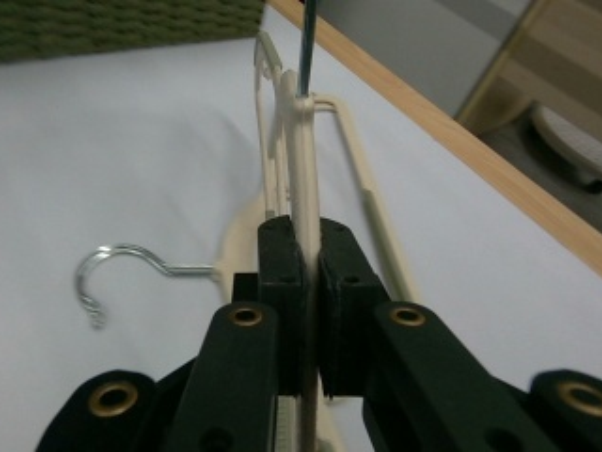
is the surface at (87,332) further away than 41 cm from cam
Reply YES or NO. NO
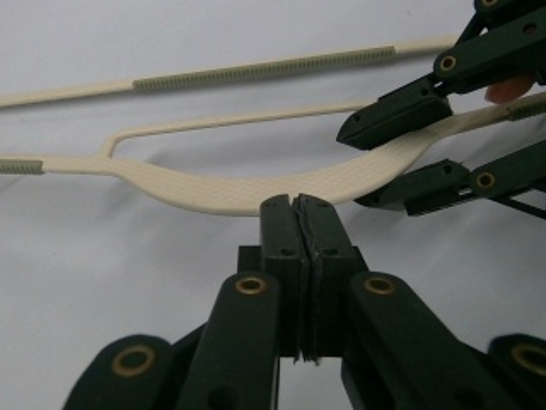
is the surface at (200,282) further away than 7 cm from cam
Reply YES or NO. YES
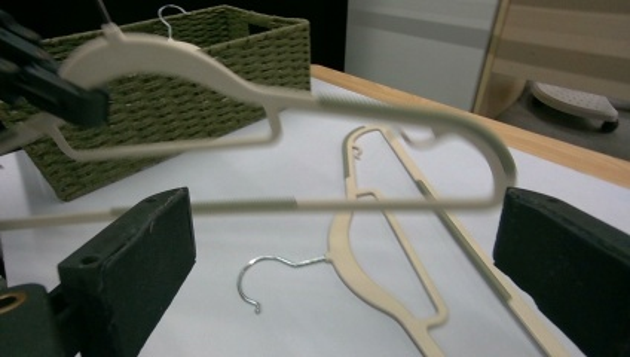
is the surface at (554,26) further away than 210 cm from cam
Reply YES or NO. NO
